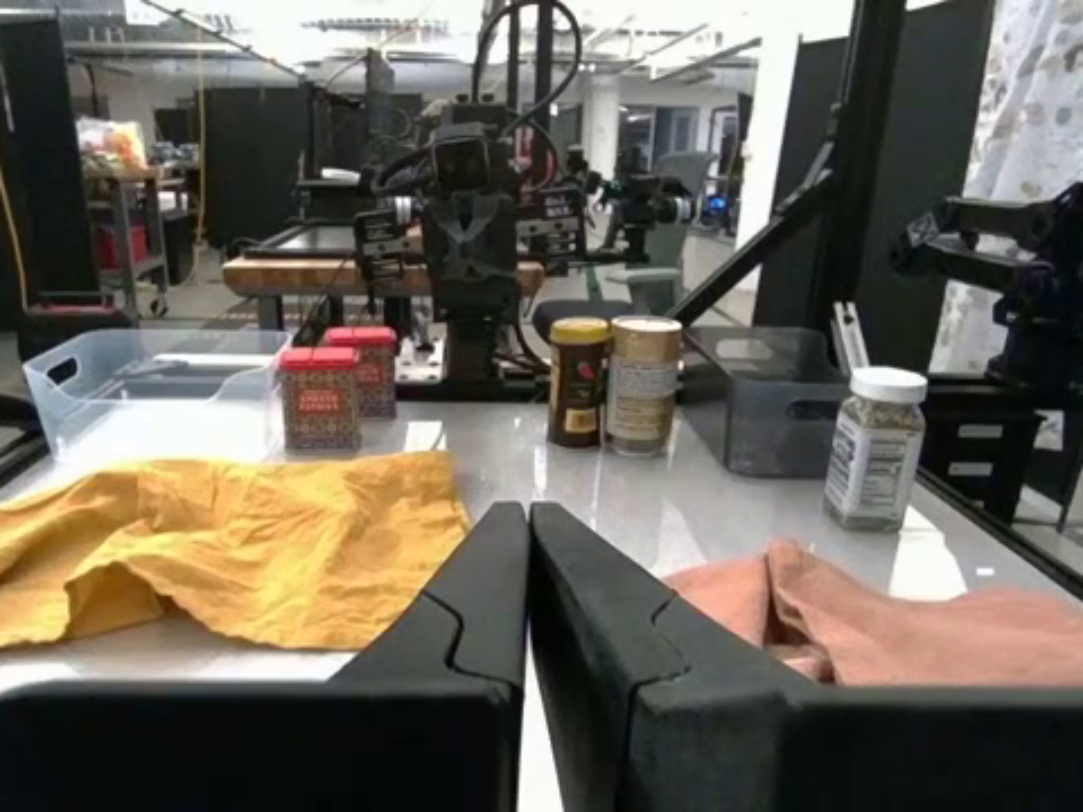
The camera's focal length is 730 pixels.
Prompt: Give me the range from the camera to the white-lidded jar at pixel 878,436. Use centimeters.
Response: 48.0 cm

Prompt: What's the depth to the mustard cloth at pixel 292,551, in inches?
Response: 17.9 in

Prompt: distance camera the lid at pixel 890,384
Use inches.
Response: 18.5 in

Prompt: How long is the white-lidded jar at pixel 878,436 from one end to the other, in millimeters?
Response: 111 mm

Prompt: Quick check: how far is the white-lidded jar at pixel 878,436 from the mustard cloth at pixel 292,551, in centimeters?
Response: 38.8 cm

